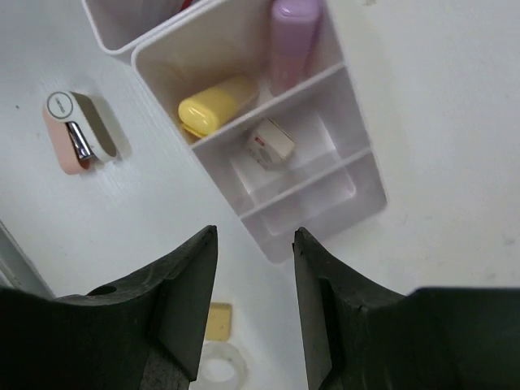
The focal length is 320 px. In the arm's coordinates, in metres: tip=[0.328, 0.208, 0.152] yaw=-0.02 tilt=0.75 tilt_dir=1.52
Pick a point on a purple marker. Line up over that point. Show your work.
Purple marker: at (295, 18)
Spot straight below the gripper: (256, 213)
Gap right in the image ≈ 0.020 m
Gap up in the image ≈ 0.102 m
Image right, in the arm's axes = (cos(yaw), sin(yaw)) = (cos(-0.02), sin(-0.02)) = (1.000, -0.020)
Image up, in the arm's axes = (-sin(yaw), cos(yaw)) = (0.020, 1.000)
Move = gap right × image right + gap up × image up = 0.020 × (1.000, -0.020) + 0.102 × (0.020, 1.000) = (0.022, 0.102) m
Target = tip + move = (0.328, 0.208) + (0.022, 0.102) = (0.350, 0.310) m
Length of the move = √(0.022² + 0.102²) = 0.104 m
Lined up before moving (within 0.02 m)? 0.104 ≥ 0.02, so no
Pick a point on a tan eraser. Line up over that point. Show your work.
Tan eraser: at (219, 317)
Spot straight below the gripper: (256, 213)
Gap right in the image ≈ -0.036 m
Gap up in the image ≈ -0.113 m
Image right, in the arm's axes = (cos(yaw), sin(yaw)) = (cos(-0.02), sin(-0.02)) = (1.000, -0.020)
Image up, in the arm's axes = (-sin(yaw), cos(yaw)) = (0.020, 1.000)
Move = gap right × image right + gap up × image up = -0.036 × (1.000, -0.020) + (-0.113) × (0.020, 1.000) = (-0.038, -0.112) m
Target = tip + move = (0.328, 0.208) + (-0.038, -0.112) = (0.290, 0.096) m
Length of the move = √((-0.038)² + (-0.112)²) = 0.118 m
Lined up before moving (within 0.02 m)? 0.118 ≥ 0.02, so no
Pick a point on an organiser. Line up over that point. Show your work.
Organiser: at (326, 190)
Spot straight below the gripper: (256, 213)
Gap right in the image ≈ 0.061 m
Gap up in the image ≈ 0.004 m
Image right, in the arm's axes = (cos(yaw), sin(yaw)) = (cos(-0.02), sin(-0.02)) = (1.000, -0.020)
Image up, in the arm's axes = (-sin(yaw), cos(yaw)) = (0.020, 1.000)
Move = gap right × image right + gap up × image up = 0.061 × (1.000, -0.020) + 0.004 × (0.020, 1.000) = (0.061, 0.003) m
Target = tip + move = (0.328, 0.208) + (0.061, 0.003) = (0.389, 0.211) m
Length of the move = √(0.061² + 0.003²) = 0.061 m
Lined up before moving (within 0.02 m)? 0.061 ≥ 0.02, so no
